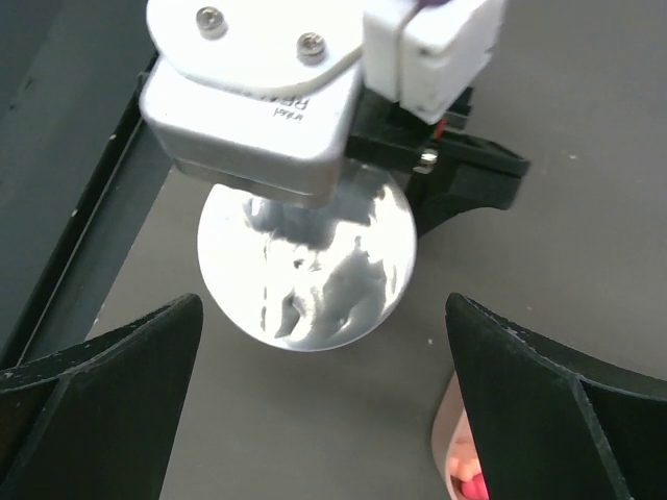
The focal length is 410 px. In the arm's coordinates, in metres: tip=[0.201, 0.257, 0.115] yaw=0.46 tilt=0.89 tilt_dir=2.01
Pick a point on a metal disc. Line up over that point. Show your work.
Metal disc: pixel (306, 280)
Going straight down, the gripper lands at: (322, 306)
Offset right in the image ≈ -0.006 m
Offset up in the image ≈ 0.010 m
Image right, in the arm's axes = (cos(yaw), sin(yaw)) = (cos(0.46), sin(0.46)) = (0.896, 0.444)
Image up, in the arm's axes = (-sin(yaw), cos(yaw)) = (-0.444, 0.896)
Move = offset right * image right + offset up * image up = -0.006 * (0.896, 0.444) + 0.010 * (-0.444, 0.896) = (-0.010, 0.006) m
New position = tip + move = (0.201, 0.257) + (-0.010, 0.006) = (0.191, 0.263) m
Distance to move = sqrt((-0.010)^2 + 0.006^2) = 0.012 m
Lined up already (within 0.02 m)? 0.012 < 0.02, so yes
